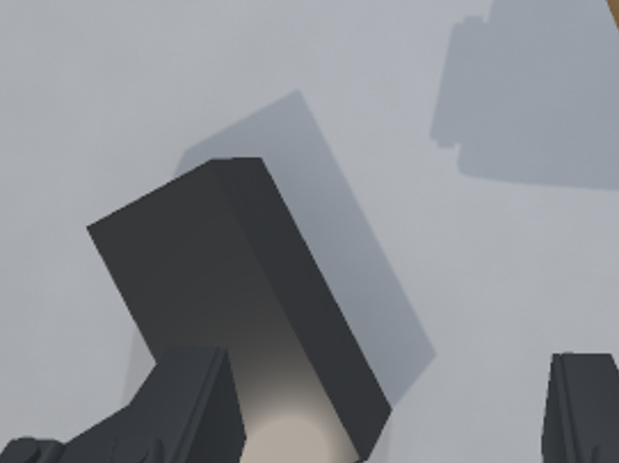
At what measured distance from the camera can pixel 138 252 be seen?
21.3cm

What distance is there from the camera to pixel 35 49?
261 millimetres

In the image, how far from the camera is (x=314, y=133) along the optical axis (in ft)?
0.778

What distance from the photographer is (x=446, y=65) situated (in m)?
0.222

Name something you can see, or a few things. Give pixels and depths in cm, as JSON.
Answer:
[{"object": "block", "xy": [254, 304], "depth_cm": 20.5}]

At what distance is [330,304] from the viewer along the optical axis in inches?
9.18

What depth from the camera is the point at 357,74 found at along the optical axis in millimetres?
231

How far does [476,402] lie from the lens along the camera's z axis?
23.2cm
